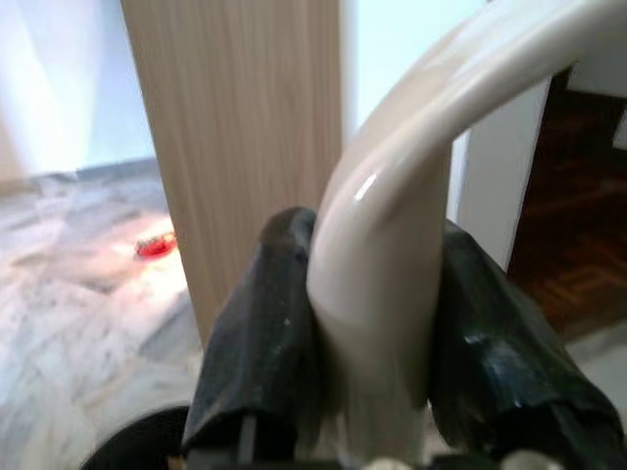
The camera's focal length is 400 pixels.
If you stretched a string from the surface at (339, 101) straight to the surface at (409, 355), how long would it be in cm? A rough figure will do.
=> About 95cm.
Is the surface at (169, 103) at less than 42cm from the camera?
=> No.
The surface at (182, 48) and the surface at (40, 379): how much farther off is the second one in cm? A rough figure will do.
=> About 26cm.
